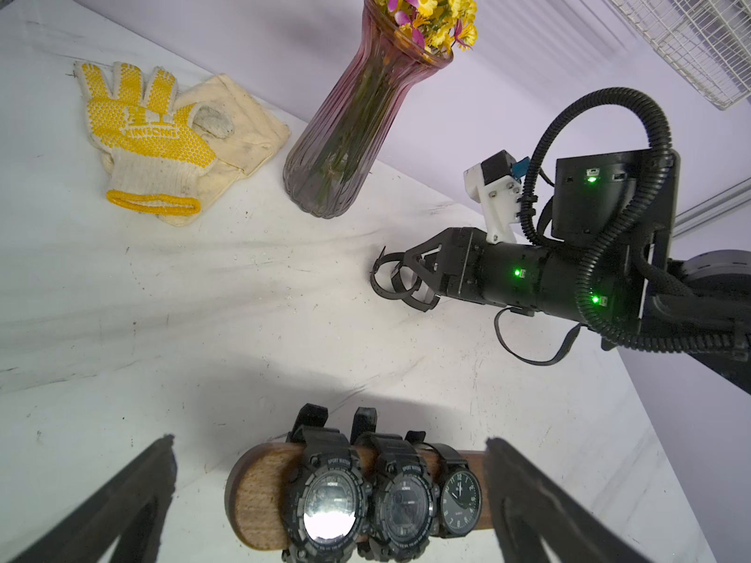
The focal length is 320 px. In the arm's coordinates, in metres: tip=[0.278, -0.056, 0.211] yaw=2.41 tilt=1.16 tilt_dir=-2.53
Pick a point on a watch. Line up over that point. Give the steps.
Watch: pixel (327, 489)
Where the gripper would land: (241, 488)
Error right in the image ≈ 0.045 m
Error up in the image ≈ 0.000 m
Image right, in the arm's axes = (cos(yaw), sin(yaw)) = (cos(2.41), sin(2.41)) = (-0.744, 0.668)
Image up, in the arm's axes = (-sin(yaw), cos(yaw)) = (-0.668, -0.744)
Move = error right × image right + error up × image up = 0.045 × (-0.744, 0.668) + 0.000 × (-0.668, -0.744) = (-0.033, 0.030) m
Target = tip + move = (0.278, -0.056) + (-0.033, 0.030) = (0.245, -0.026) m
Distance to move = √((-0.033)² + 0.030²) = 0.045 m
Lined up before the move (within 0.02 m)? 0.045 ≥ 0.02, so no
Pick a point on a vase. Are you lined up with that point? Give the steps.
Vase: pixel (330, 161)
Where the gripper would land: (241, 488)
Error right in the image ≈ 0.050 m
Error up in the image ≈ 0.304 m
Image right, in the arm's axes = (cos(yaw), sin(yaw)) = (cos(2.41), sin(2.41)) = (-0.744, 0.668)
Image up, in the arm's axes = (-sin(yaw), cos(yaw)) = (-0.668, -0.744)
Move = error right × image right + error up × image up = 0.050 × (-0.744, 0.668) + 0.304 × (-0.668, -0.744) = (-0.240, -0.193) m
Target = tip + move = (0.278, -0.056) + (-0.240, -0.193) = (0.038, -0.249) m
Distance to move = √((-0.240)² + (-0.193)²) = 0.308 m
Lined up (within 0.02 m)? 0.308 ≥ 0.02, so no
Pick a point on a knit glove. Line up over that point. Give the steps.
Knit glove: pixel (158, 157)
Where the gripper would land: (241, 488)
Error right in the image ≈ -0.117 m
Error up in the image ≈ 0.263 m
Image right, in the arm's axes = (cos(yaw), sin(yaw)) = (cos(2.41), sin(2.41)) = (-0.744, 0.668)
Image up, in the arm's axes = (-sin(yaw), cos(yaw)) = (-0.668, -0.744)
Move = error right × image right + error up × image up = -0.117 × (-0.744, 0.668) + 0.263 × (-0.668, -0.744) = (-0.089, -0.274) m
Target = tip + move = (0.278, -0.056) + (-0.089, -0.274) = (0.189, -0.330) m
Distance to move = √((-0.089)² + (-0.274)²) = 0.288 m
Lined up before the move (within 0.02 m)? 0.288 ≥ 0.02, so no
